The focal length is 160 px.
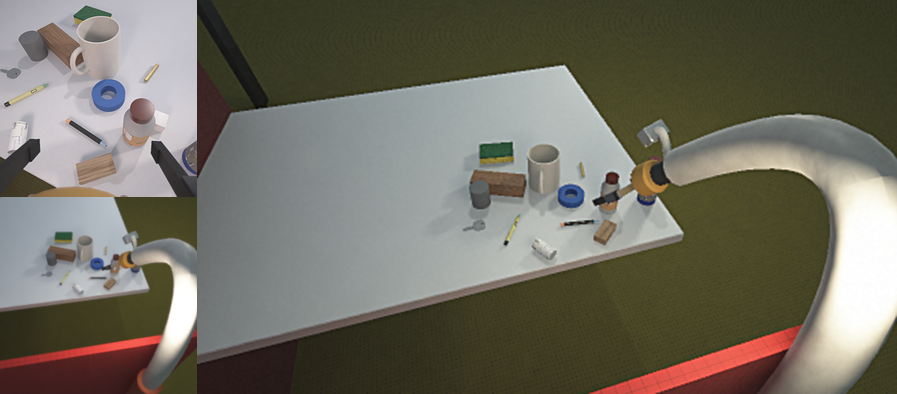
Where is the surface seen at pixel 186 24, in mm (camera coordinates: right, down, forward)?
(241, -202, 420)

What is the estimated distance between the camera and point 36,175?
263 millimetres

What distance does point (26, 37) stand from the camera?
36.9 cm

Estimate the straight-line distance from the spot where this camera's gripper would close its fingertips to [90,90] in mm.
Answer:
199

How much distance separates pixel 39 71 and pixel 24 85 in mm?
47

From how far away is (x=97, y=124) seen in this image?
0.297 m

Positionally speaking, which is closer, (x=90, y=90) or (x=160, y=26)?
(x=90, y=90)

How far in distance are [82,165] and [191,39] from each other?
0.389 m

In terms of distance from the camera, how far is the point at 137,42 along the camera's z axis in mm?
403

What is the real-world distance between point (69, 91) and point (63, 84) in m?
0.024

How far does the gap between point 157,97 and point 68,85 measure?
0.621ft

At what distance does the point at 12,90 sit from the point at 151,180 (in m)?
0.329

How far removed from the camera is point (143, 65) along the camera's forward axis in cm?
36.0

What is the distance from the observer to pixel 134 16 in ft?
1.512

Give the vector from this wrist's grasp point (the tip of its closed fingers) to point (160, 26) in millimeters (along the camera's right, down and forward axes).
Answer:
(174, -244, 276)

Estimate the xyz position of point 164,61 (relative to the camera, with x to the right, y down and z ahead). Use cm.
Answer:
(15.4, -8.8, 36.0)

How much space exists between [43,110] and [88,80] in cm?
11.4

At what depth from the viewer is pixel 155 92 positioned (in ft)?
1.045

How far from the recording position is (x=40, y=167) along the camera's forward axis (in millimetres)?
268

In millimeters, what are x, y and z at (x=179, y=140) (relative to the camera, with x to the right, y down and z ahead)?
(140, 72, 264)

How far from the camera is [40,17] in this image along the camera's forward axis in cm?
50.4
